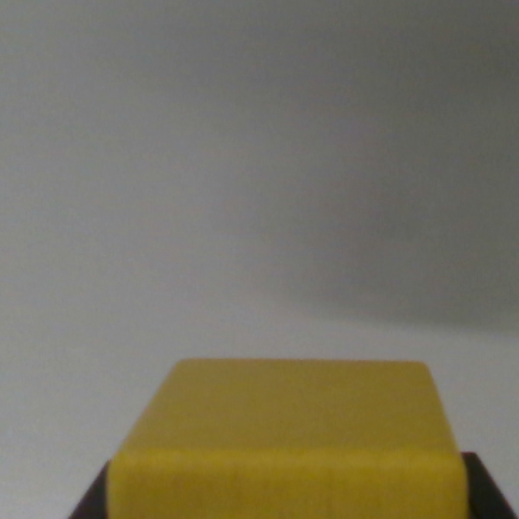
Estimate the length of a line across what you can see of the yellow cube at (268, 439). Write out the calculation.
True span ~ 4.2 cm
Endpoints: (127, 439), (453, 439)
Apparent span = 453 - 127 = 326 px
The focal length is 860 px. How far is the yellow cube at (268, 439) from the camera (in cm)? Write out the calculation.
Distance = focal length * true span / apparent span = 860 * 4.2 / 326 = 11.1 cm
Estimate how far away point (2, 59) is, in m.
0.217
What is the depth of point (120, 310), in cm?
22.1
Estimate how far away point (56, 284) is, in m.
0.222
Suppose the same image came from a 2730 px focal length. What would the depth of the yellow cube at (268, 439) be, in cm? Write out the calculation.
Distance = focal length * true span / apparent span = 2730 * 4.2 / 326 = 35.2 cm
